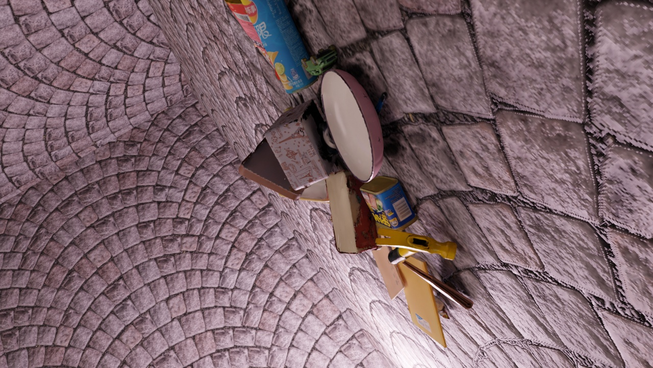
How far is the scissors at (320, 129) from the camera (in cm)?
113.5
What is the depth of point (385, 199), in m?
0.841
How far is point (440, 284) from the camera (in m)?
0.872
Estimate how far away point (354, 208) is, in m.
0.905
